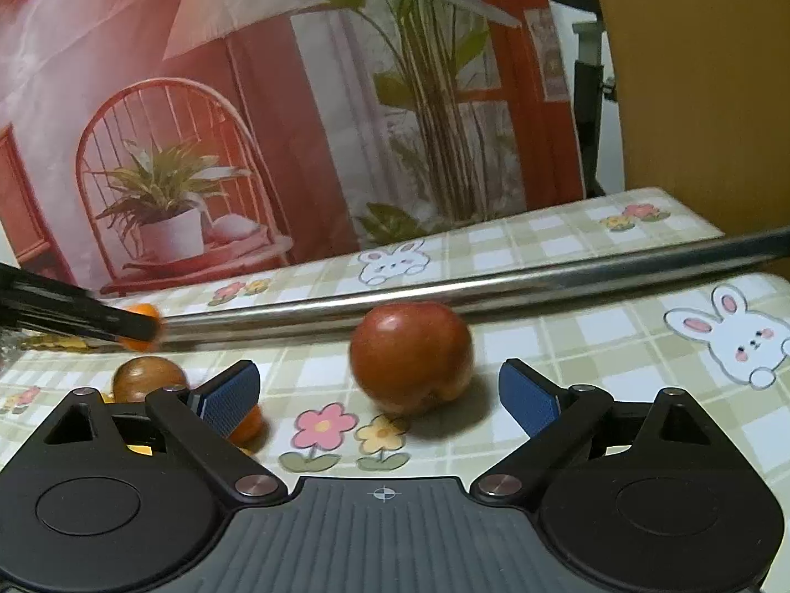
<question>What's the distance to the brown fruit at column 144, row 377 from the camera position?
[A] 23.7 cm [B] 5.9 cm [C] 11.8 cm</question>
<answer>A</answer>
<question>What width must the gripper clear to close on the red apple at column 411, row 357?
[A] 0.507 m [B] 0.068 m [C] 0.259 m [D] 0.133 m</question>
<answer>B</answer>
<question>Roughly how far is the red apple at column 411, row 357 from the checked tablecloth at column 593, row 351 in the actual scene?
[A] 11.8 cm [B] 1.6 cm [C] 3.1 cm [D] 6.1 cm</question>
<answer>A</answer>
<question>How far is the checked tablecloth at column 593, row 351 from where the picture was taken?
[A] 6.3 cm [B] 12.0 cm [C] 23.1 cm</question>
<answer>C</answer>
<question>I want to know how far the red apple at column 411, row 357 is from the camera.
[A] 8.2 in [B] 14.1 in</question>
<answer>A</answer>
